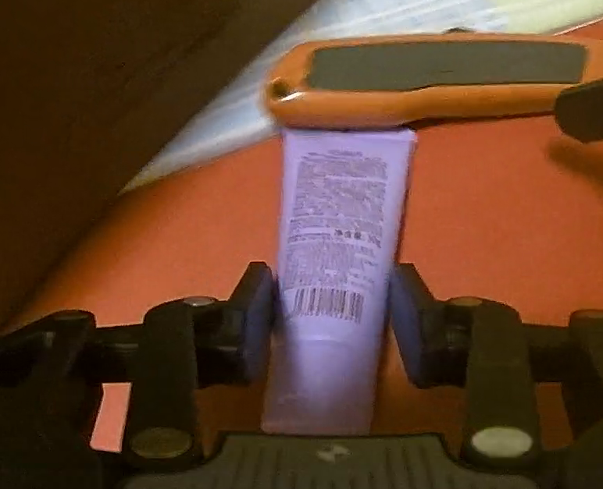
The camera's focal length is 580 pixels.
the orange box cutter at <425, 93> range from camera = 18.7 centimetres
more remote of the surface at <234, 22> and the lilac tube at <339, 233> = the surface at <234, 22>
camera range to the surface at <115, 58> = 15.2 centimetres
camera-to-red sheet at <503, 202> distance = 18.9 centimetres
